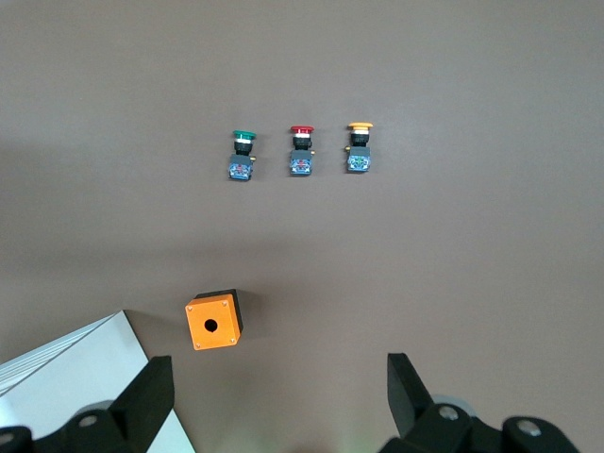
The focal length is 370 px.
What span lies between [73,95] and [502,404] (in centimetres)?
93.4

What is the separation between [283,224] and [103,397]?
14.66 inches

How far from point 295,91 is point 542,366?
25.71 inches

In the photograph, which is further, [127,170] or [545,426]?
[127,170]

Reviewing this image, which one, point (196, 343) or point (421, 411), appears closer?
point (421, 411)

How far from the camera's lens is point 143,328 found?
0.662 metres

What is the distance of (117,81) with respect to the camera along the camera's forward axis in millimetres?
604

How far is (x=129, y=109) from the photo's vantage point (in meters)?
0.610

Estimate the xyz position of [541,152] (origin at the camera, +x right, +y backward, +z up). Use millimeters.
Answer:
(395, -602, 126)

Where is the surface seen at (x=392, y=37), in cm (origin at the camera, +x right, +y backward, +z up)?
(14.2, -58.3, 30.7)

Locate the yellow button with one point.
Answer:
(358, 149)

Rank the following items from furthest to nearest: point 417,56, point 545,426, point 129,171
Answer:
point 129,171 → point 417,56 → point 545,426

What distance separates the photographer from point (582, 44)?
1.893ft

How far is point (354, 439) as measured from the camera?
2.242 ft

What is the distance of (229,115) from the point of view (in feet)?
1.994

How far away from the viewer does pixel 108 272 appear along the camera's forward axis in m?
0.649

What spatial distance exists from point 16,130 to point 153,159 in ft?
0.788

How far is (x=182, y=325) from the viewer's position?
0.659 metres
